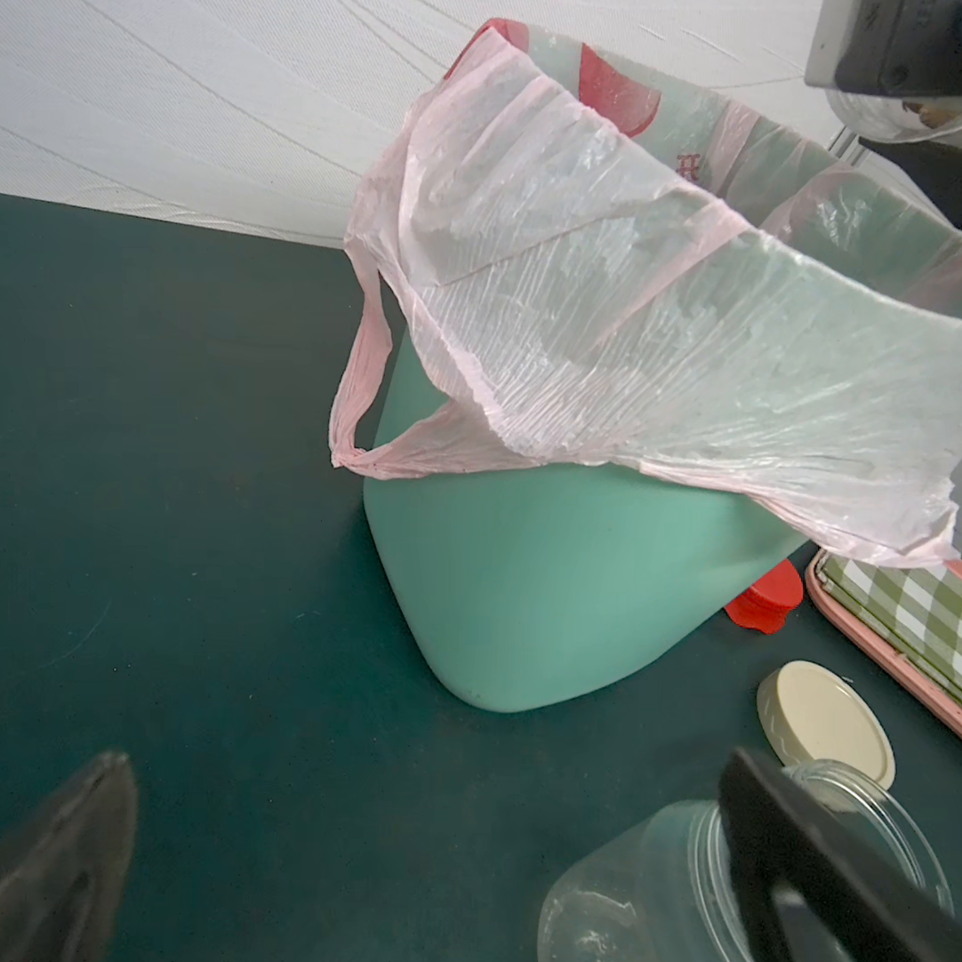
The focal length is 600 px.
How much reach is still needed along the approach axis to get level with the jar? 56 millimeters
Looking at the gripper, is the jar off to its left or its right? Right
